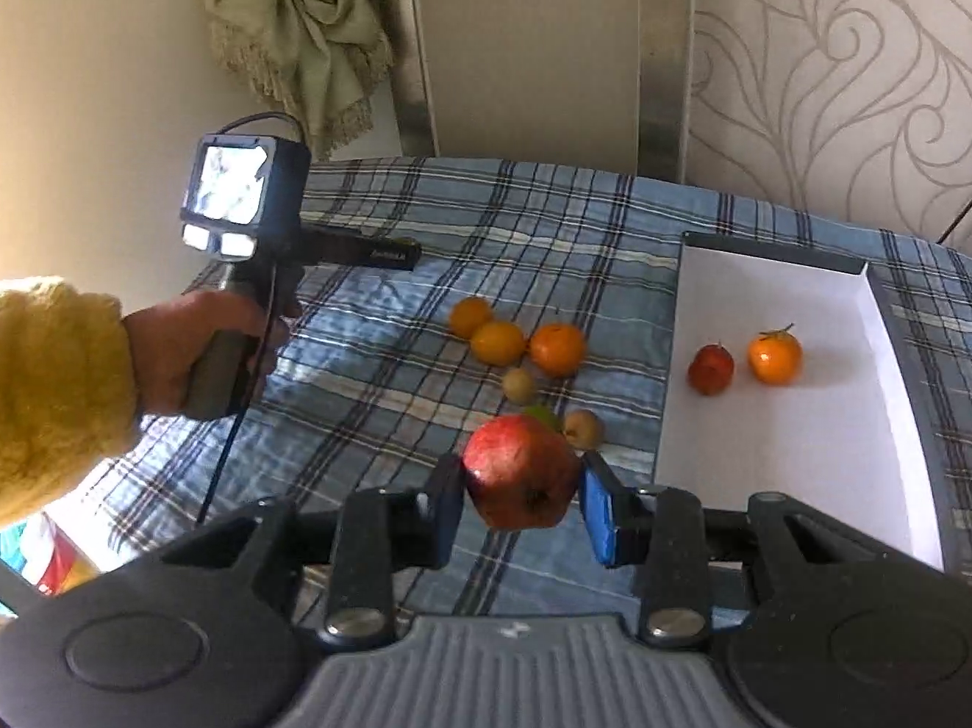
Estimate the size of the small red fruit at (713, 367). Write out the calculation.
Actual size ≈ 3.4 cm
Endpoints: (698, 393), (725, 349)
Apparent size = sqrt((725 - 698)^2 + (393 - 349)^2) = 52 px
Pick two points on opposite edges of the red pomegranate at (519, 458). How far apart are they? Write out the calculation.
Actual size ≈ 3.0 cm
Endpoints: (516, 414), (526, 529)
Apparent size = sqrt((526 - 516)^2 + (529 - 414)^2) = 115 px
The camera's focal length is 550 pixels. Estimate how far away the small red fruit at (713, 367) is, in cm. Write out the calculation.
Distance from the camera = focal length * actual size / apparent size = 550 * 3.4 / 52 = 36.0 cm
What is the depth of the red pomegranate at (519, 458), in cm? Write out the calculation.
Distance from the camera = focal length * actual size / apparent size = 550 * 3.0 / 115 = 14.3 cm
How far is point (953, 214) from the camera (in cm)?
54.2
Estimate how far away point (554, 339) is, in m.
0.368
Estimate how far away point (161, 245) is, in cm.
55.7
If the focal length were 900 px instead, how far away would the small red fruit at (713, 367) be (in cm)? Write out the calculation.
Distance from the camera = focal length * actual size / apparent size = 900 * 3.4 / 52 = 58.8 cm
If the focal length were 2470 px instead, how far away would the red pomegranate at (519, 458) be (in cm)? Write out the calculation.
Distance from the camera = focal length * actual size / apparent size = 2470 * 3.0 / 115 = 64.4 cm
